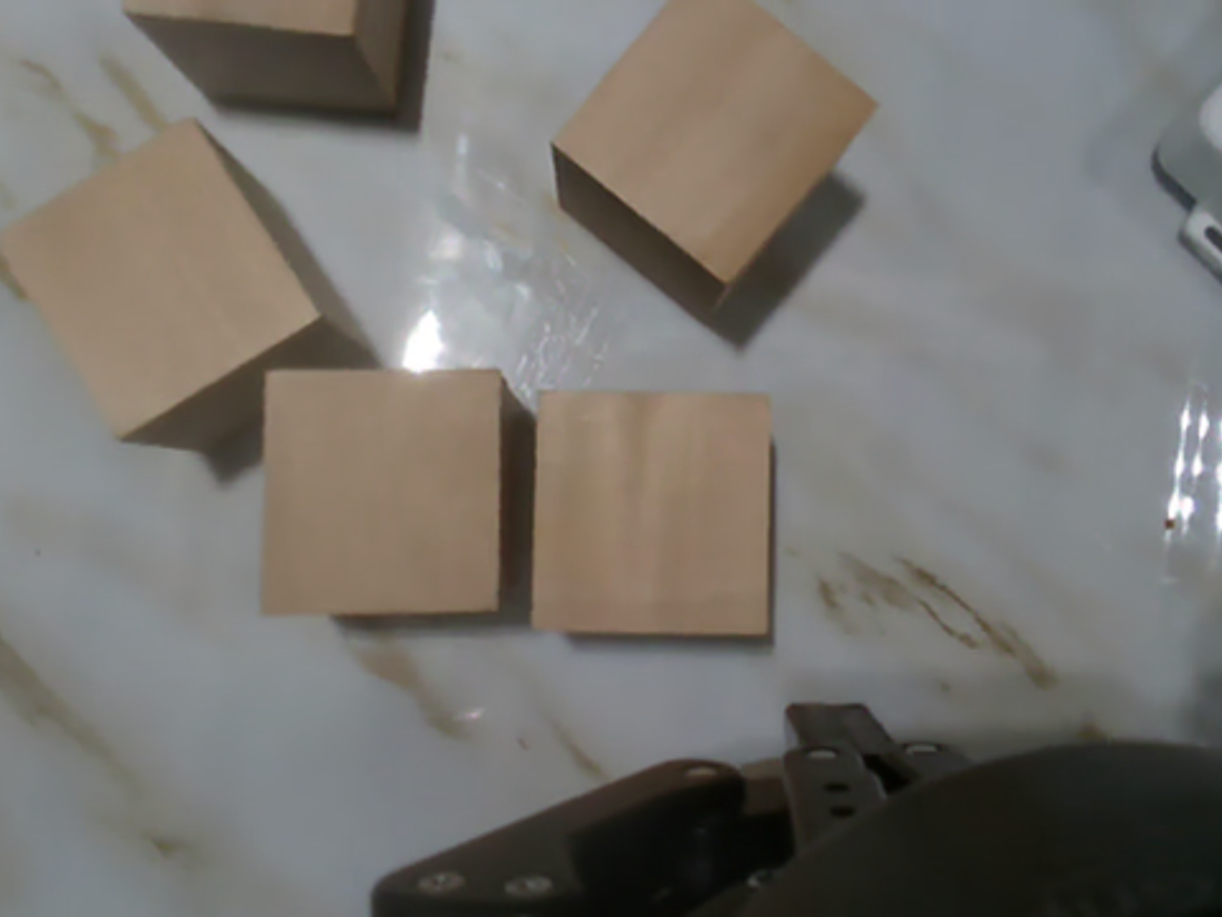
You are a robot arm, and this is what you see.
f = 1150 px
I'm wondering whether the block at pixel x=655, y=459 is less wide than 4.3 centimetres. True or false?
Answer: False.
